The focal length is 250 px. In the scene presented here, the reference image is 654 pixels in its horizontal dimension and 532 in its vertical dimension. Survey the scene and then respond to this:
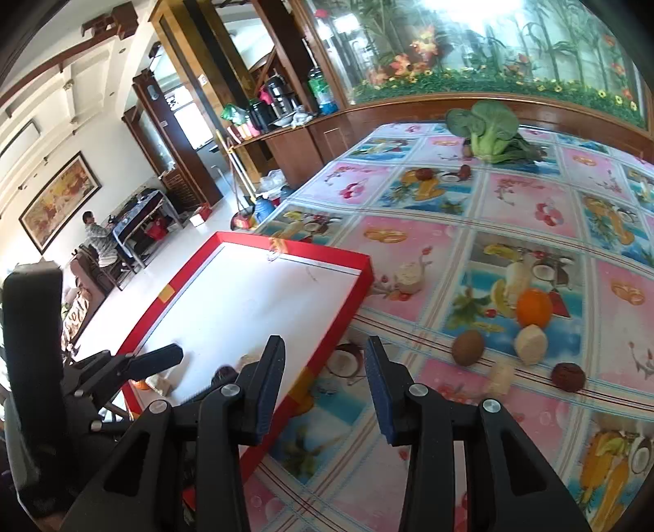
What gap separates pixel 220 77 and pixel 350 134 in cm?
126.5

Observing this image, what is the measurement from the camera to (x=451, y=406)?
69mm

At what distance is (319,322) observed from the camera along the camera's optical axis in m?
0.222

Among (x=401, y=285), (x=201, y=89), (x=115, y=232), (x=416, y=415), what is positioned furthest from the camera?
(x=115, y=232)

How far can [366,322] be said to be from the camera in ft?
0.687

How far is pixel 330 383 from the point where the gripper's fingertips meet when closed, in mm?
69

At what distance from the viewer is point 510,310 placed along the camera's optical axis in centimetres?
15.9

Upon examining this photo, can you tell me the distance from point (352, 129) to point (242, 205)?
4.556 ft

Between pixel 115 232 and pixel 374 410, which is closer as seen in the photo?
pixel 374 410

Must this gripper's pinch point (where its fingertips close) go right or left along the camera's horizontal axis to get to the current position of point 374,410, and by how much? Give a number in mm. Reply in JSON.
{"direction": "right", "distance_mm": 34}

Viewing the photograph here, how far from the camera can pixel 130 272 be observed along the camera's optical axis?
3023 mm

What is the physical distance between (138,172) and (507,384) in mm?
5350

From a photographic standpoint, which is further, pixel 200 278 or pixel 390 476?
pixel 200 278

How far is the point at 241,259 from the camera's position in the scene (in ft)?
1.090

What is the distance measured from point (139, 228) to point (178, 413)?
438.8cm

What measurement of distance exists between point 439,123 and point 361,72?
36.98 inches

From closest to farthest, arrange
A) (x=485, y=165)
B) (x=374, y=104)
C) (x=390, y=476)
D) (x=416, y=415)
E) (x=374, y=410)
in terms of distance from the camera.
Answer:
(x=416, y=415) < (x=390, y=476) < (x=374, y=410) < (x=485, y=165) < (x=374, y=104)

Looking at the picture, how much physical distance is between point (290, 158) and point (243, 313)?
153.7 cm

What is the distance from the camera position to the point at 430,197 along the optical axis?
0.976 feet

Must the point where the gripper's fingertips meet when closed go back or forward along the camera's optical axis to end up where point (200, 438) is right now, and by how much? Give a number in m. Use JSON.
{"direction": "back", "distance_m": 0.077}

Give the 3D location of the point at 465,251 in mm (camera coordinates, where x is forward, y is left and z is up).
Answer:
(217, -138, 25)

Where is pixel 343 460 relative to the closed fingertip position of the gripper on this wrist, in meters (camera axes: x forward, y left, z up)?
(0.006, -0.011, -0.085)

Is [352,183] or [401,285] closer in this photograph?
[401,285]

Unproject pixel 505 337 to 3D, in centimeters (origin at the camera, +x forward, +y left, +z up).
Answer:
(14.7, -13.5, -4.5)

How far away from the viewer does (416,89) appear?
36.94 inches

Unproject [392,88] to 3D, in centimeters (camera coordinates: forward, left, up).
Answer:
(100.2, -35.4, 97.4)

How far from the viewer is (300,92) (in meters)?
1.247
